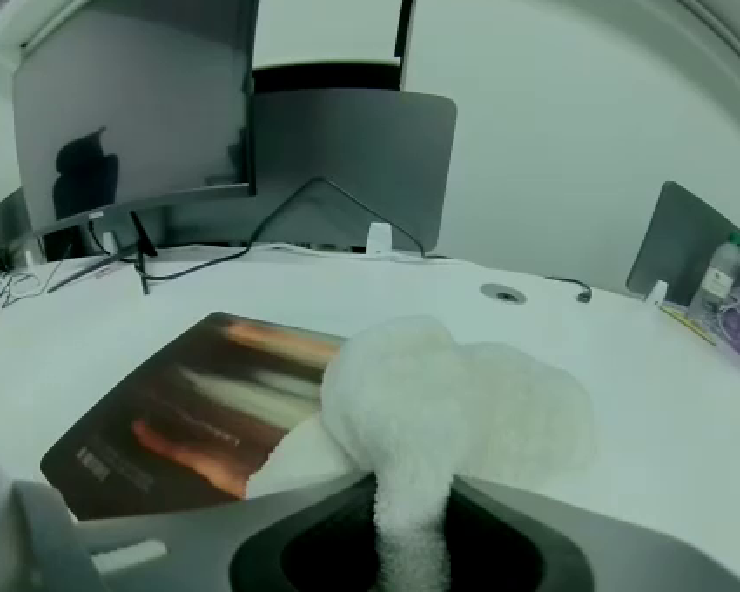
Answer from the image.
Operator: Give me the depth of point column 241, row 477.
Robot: That's 3.9 inches.
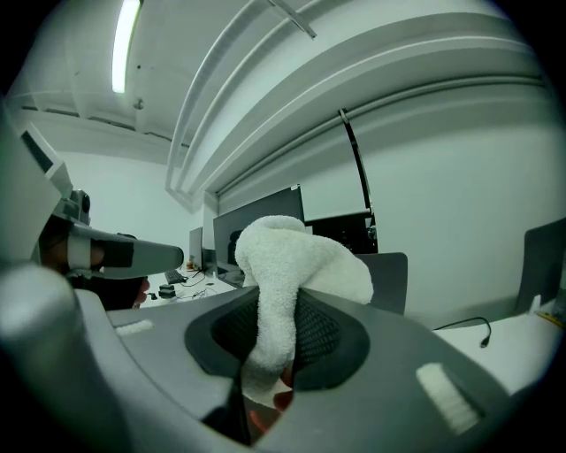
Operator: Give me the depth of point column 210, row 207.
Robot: That's 52.0 inches.
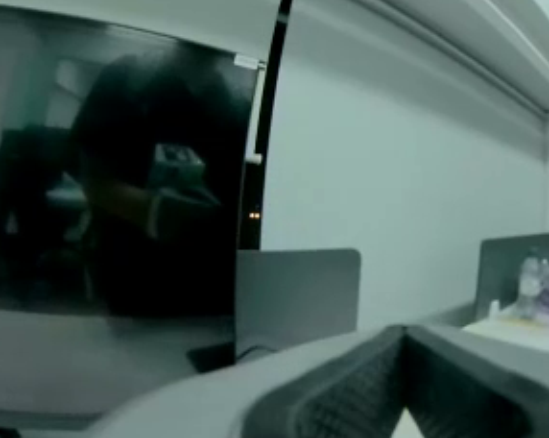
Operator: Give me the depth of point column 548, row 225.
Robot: That's 39.3 inches.
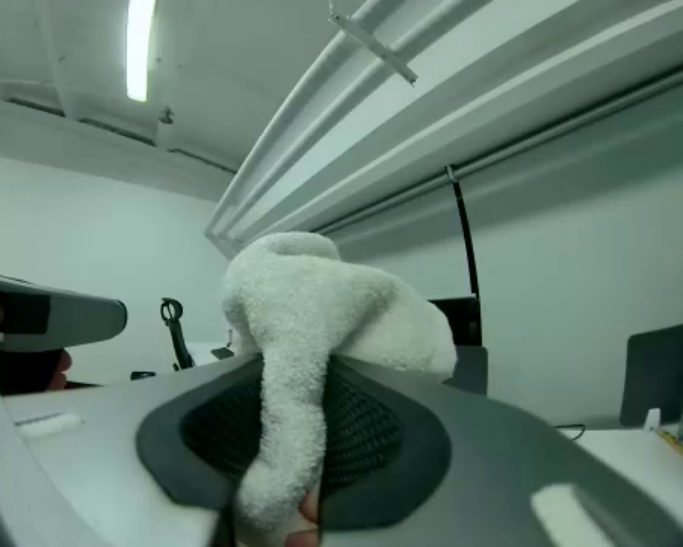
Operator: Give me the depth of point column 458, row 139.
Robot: That's 26.2 inches.
